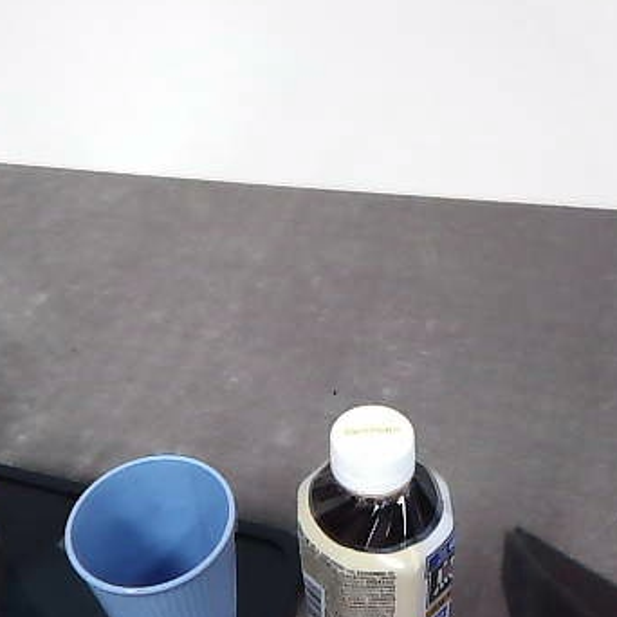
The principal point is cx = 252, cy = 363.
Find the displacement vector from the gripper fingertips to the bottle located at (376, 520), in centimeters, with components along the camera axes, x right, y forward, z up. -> [4.4, 17.4, -2.8]
